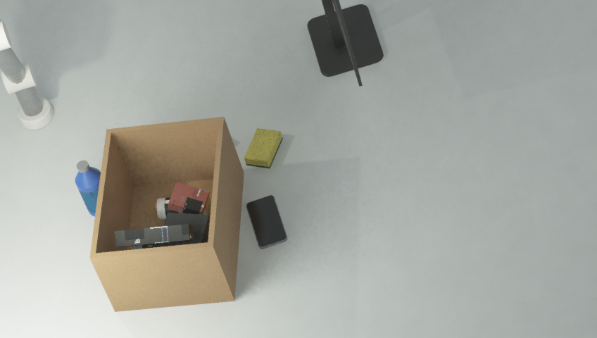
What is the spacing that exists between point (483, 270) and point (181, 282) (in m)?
0.717

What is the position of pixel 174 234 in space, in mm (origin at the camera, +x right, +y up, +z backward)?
(-294, -155, -4918)

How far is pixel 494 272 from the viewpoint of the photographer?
487.0 centimetres

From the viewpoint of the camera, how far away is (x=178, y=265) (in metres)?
4.873

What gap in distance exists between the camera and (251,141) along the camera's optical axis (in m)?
5.249

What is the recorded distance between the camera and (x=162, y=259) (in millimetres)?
4857

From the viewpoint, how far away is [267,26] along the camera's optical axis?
5541mm

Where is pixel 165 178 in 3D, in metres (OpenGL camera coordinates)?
(-0.339, -0.024, -5.238)

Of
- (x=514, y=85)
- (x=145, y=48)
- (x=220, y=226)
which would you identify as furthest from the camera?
(x=145, y=48)

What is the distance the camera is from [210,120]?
16.612 feet

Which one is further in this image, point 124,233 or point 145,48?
point 145,48

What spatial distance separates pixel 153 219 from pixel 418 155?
0.685 m

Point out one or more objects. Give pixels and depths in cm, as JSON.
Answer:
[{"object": "sponge", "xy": [263, 148], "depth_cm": 522.7}, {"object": "monitor", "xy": [335, 43], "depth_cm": 540.5}]

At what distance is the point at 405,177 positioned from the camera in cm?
511.0

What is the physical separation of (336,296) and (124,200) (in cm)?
62.5

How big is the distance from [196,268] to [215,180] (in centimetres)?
22.0

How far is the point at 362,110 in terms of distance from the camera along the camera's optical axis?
5.280m

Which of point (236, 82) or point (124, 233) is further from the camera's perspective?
point (236, 82)
